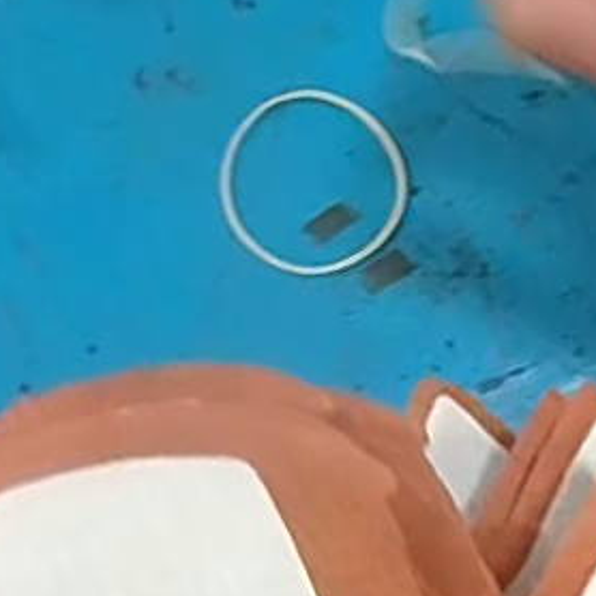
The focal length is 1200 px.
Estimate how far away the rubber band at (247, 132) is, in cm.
33.0
